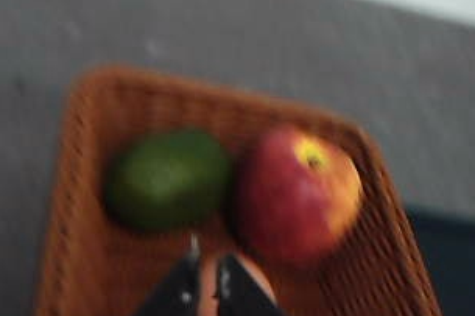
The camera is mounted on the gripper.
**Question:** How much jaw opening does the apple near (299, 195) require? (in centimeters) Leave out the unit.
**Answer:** 7.2

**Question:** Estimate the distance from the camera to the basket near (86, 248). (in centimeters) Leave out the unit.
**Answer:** 33.8

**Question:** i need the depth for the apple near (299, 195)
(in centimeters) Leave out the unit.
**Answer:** 37.6

